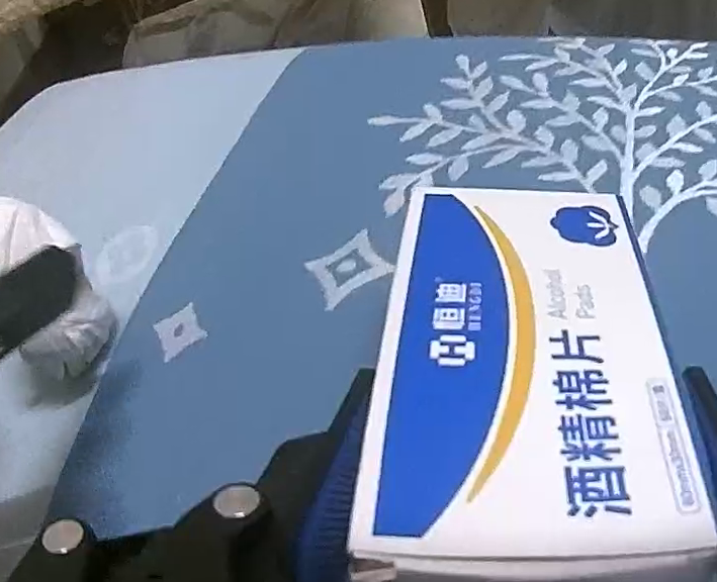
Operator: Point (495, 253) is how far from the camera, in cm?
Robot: approx. 13.2 cm
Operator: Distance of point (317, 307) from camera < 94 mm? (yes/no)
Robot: no
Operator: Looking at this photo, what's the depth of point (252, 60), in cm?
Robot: approx. 33.2 cm
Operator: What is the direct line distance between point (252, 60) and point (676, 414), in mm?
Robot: approx. 305 mm
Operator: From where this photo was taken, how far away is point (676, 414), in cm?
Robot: approx. 9.3 cm
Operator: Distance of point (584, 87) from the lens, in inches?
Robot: approx. 9.2 in
